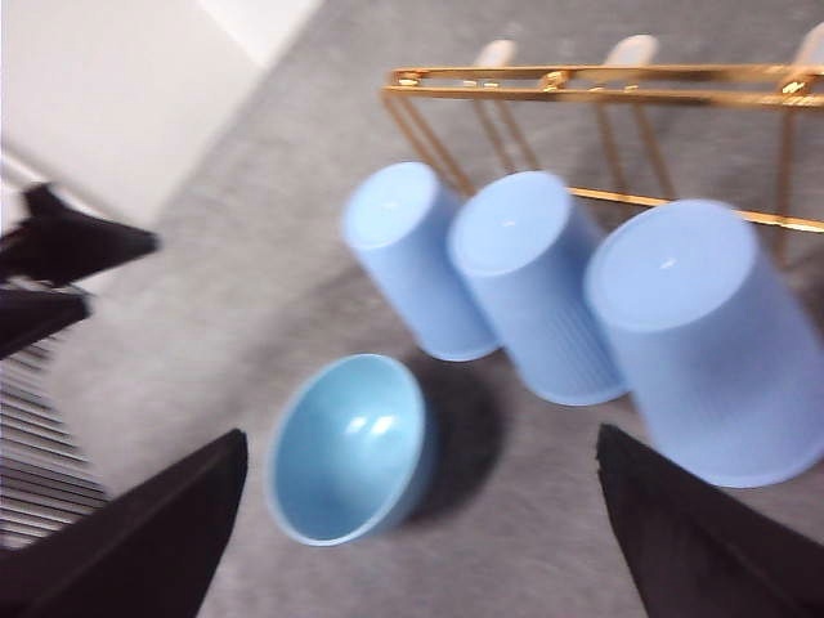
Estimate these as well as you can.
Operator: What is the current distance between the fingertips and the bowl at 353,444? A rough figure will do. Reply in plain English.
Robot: 12 in, roughly.
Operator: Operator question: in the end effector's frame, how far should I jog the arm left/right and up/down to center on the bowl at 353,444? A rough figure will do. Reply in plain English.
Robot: The gripper should go 2 in left and 7 in down.
